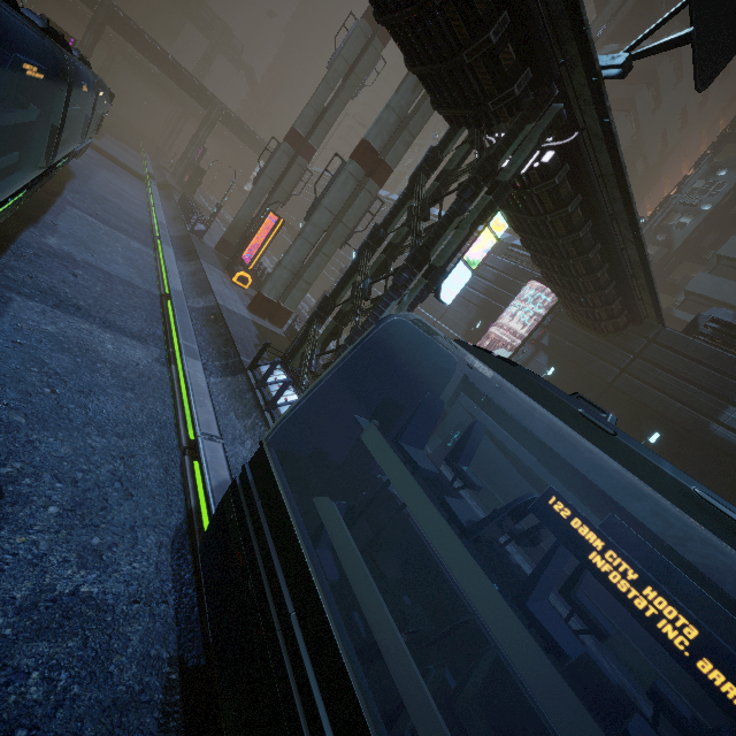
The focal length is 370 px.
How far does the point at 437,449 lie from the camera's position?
17922 millimetres

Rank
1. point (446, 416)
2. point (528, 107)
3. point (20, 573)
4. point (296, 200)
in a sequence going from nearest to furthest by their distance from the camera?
point (20, 573), point (528, 107), point (446, 416), point (296, 200)

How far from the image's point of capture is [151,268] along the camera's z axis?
18.6 m

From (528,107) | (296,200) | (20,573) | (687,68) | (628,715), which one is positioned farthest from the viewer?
(296,200)

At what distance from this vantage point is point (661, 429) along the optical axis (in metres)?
16.5

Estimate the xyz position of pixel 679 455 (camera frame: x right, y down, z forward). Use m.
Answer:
(13.35, 3.77, 15.79)

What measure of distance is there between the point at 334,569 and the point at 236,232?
89.1 ft

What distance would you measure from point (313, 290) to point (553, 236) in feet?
103

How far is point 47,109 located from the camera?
8773 mm

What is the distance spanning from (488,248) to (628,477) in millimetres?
12578

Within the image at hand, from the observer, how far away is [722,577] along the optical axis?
535 inches

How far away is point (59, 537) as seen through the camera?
5727 mm

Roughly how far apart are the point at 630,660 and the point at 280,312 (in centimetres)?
1886

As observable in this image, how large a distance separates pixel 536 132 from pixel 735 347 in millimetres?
13883

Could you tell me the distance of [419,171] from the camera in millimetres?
12141

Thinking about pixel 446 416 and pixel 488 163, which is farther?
pixel 446 416

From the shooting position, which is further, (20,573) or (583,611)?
(20,573)

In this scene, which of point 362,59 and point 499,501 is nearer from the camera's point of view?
point 499,501

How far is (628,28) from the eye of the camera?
3684cm

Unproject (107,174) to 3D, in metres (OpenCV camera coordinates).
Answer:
(-21.85, -16.26, 30.88)

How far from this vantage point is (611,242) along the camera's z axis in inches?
536

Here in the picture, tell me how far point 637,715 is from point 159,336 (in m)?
14.6

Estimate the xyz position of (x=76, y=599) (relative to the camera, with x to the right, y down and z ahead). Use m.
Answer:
(-4.13, 3.28, 5.21)
